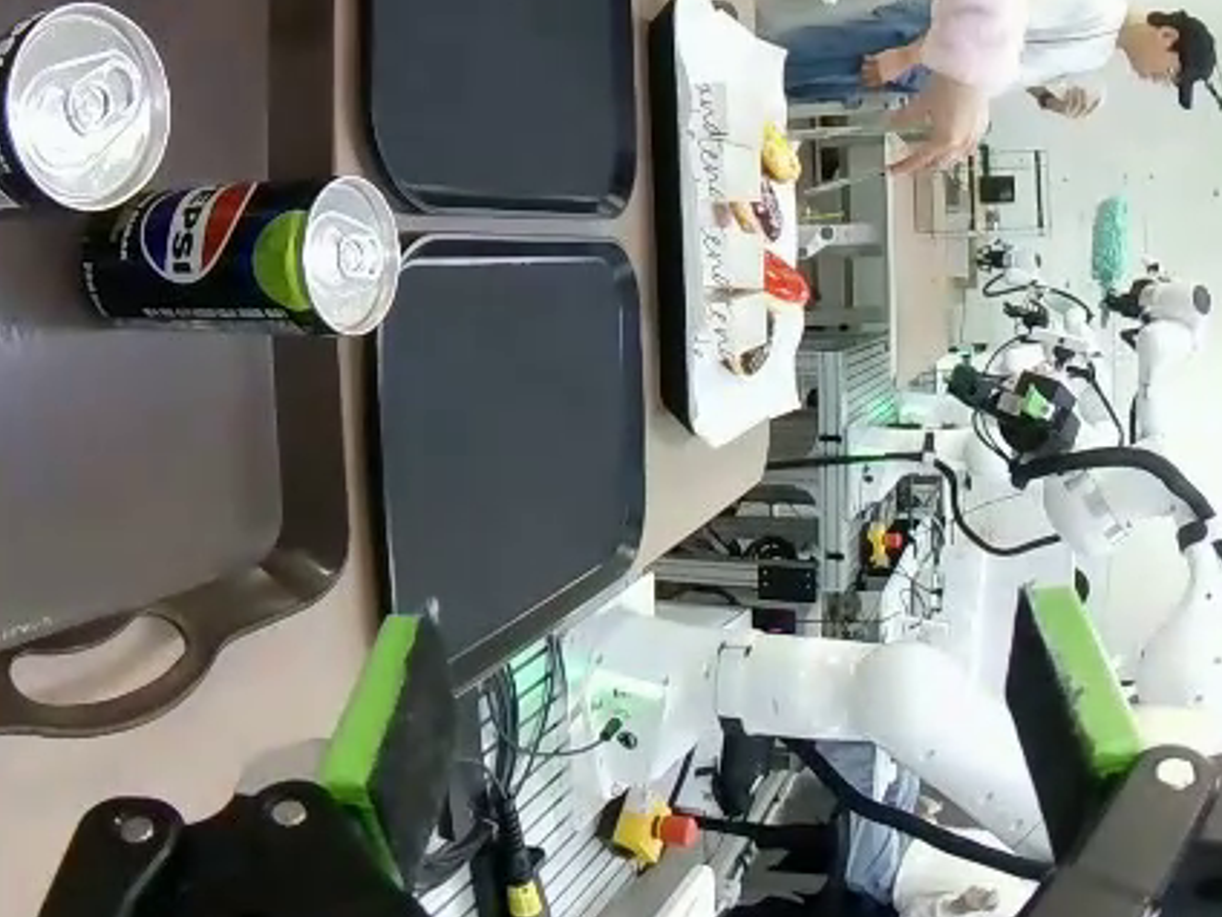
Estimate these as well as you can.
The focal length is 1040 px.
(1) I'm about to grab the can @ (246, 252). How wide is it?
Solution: 4.4 cm.
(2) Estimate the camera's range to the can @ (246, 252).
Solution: 30.7 cm.
